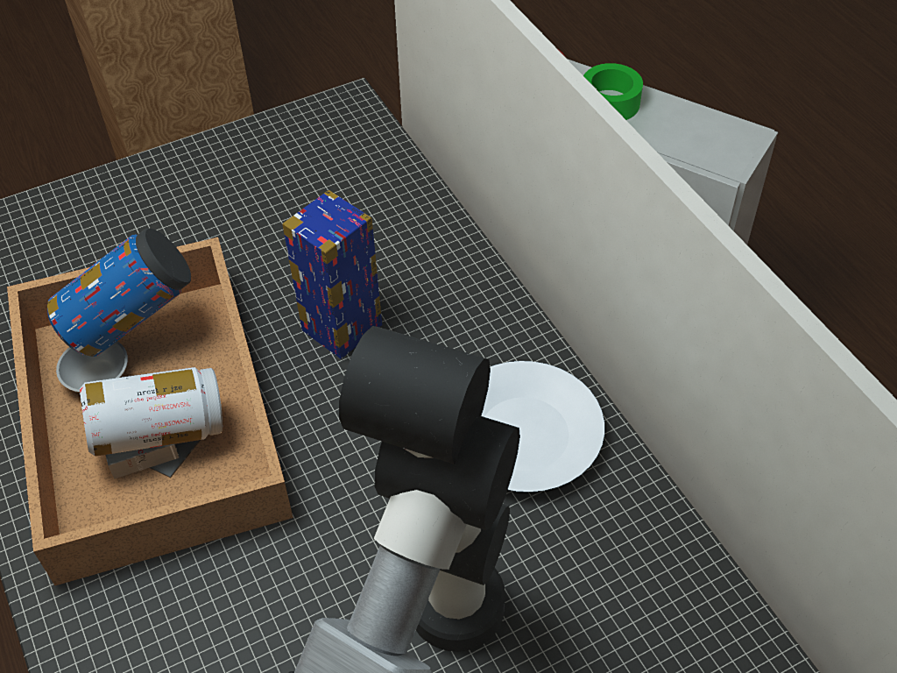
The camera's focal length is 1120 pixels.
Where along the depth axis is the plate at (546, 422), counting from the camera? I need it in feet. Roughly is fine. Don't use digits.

Four feet

